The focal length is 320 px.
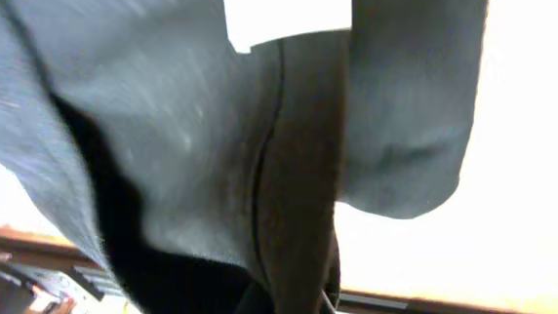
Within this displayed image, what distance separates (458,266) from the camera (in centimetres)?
18.9

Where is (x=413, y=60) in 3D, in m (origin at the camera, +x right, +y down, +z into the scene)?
(0.046, -0.033, 0.109)

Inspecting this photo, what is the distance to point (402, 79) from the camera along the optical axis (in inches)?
4.45

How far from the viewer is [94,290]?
1.119 feet

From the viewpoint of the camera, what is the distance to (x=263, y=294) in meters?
0.069

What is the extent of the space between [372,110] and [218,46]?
0.212 ft

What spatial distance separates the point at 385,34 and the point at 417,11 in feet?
0.037

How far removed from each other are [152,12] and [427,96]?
0.108 m

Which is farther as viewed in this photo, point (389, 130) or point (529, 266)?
point (529, 266)

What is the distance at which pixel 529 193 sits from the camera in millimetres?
144

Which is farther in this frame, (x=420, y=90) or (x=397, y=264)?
(x=397, y=264)

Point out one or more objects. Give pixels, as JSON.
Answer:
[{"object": "dark cloth", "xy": [219, 162]}]

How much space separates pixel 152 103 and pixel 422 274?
0.627ft

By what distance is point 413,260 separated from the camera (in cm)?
19.7

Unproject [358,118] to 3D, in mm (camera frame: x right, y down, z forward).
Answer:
(32, -15, 126)

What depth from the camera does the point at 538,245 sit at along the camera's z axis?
0.162 m

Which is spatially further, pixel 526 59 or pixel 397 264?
pixel 397 264

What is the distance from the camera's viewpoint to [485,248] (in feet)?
0.569
